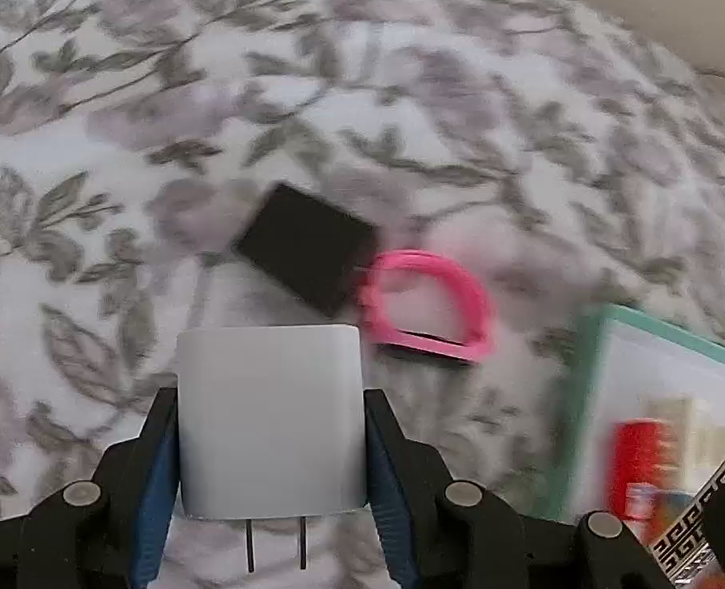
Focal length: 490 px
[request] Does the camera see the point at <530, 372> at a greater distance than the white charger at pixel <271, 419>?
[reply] Yes
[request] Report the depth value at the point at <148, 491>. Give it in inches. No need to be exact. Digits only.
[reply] 3
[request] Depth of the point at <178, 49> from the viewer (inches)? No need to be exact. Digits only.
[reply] 10
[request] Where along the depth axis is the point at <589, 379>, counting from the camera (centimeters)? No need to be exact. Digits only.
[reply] 21
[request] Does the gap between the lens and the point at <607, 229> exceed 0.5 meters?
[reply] No
